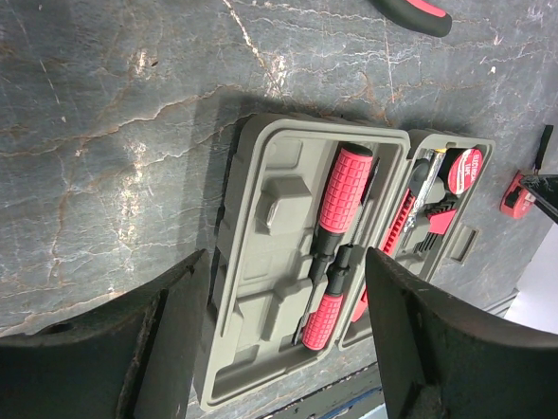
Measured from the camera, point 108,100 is fifteen centimetres away.
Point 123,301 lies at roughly nine centimetres from the camera.
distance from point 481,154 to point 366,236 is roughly fourteen centimetres
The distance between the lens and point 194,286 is twelve centimetres.
